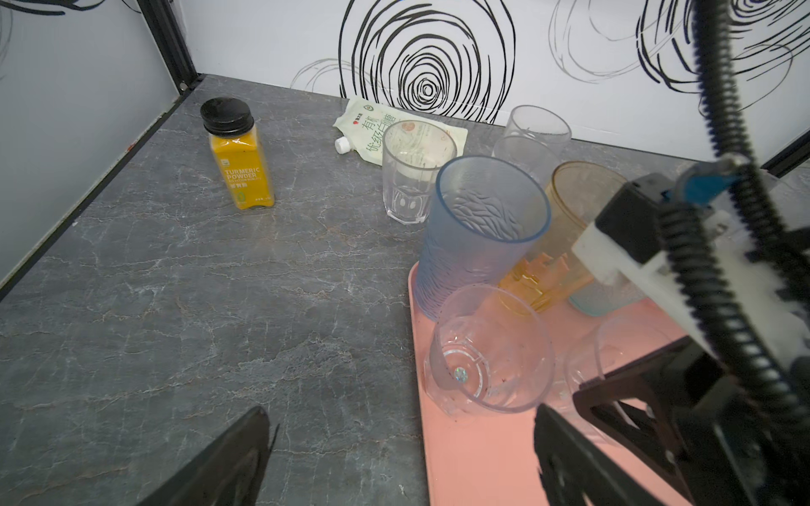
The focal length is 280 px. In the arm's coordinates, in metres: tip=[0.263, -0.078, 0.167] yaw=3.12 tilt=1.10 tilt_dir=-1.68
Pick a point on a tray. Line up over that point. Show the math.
Tray: at (482, 464)
Where the gripper would land: (364, 454)
Gap right in the picture ≈ 0.096 m
Gap up in the picture ≈ -0.007 m
Picture right, in the arm's axes = (cos(yaw), sin(yaw)) = (cos(3.12), sin(3.12)) = (-1.000, 0.022)
Picture up, in the arm's axes = (-sin(yaw), cos(yaw)) = (-0.022, -1.000)
Move = gap right × picture right + gap up × picture up = 0.096 × (-1.000, 0.022) + (-0.007) × (-0.022, -1.000) = (-0.096, 0.009) m
Goal = tip + move = (0.263, -0.078) + (-0.096, 0.009) = (0.167, -0.069) m
Distance to move = √((-0.096)² + 0.009²) = 0.096 m
Lined up before the move (within 0.02 m)? 0.096 ≥ 0.02, so no
